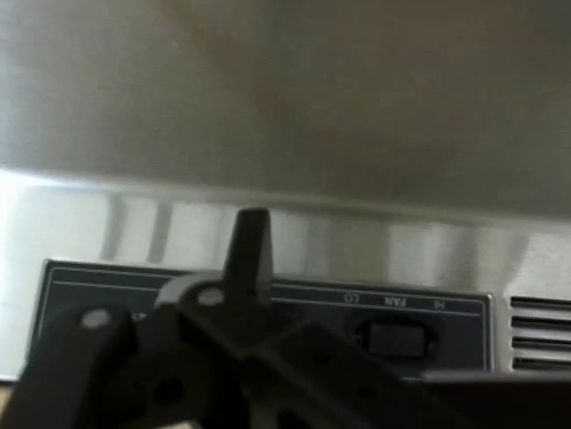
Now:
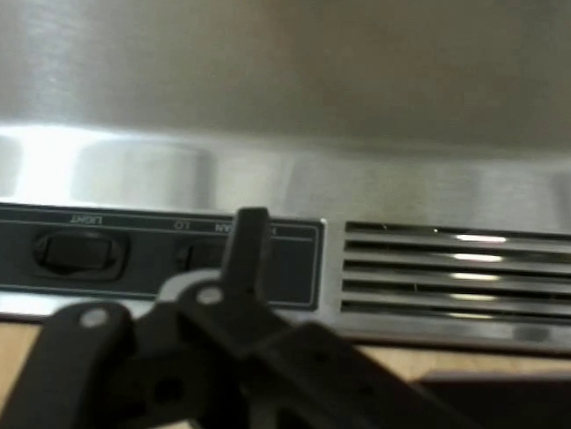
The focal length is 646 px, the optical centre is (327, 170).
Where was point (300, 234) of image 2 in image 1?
[465, 307]
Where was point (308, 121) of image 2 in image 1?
[476, 195]
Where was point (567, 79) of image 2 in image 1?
out of view
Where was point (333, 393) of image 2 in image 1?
on the gripper
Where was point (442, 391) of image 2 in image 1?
on the gripper
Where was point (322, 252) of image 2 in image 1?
[487, 327]
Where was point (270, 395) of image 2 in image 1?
on the gripper
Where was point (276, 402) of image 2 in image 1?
on the gripper
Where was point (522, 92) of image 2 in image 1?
out of view
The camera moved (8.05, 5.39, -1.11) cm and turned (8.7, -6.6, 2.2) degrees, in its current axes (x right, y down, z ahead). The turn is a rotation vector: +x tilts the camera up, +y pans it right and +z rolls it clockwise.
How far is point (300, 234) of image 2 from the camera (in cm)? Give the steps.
Same point in image 1: (465, 307)
Lens distortion: small
Corrected for the turn = (465, 307) rotated by (-8.7, 6.6, -2.2) degrees = (561, 413)
Shift in x = 561 - 300 = 261 px
Pixels from centre = 561 - 327 = 234 px
Depth = (focal length * move right - pixels from centre * move ahead) / shift = (646 * 8.05 - 234 * (-1.11)) / 261 = (5200.3 - (-259.74)) / 261 = 5460.04 / 261 = 20.9 cm
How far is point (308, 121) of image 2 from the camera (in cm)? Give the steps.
Same point in image 1: (476, 195)
Lens distortion: small
Corrected for the turn = (476, 195) rotated by (-8.7, 6.6, -2.2) degrees = (563, 290)
Shift in x = 563 - 308 = 255 px
Pixels from centre = 563 - 327 = 236 px
Depth = (focal length * move right - pixels from centre * move ahead) / shift = (646 * 8.05 - 236 * (-1.11)) / 255 = (5200.3 - (-261.96)) / 255 = 5462.26 / 255 = 21.4 cm
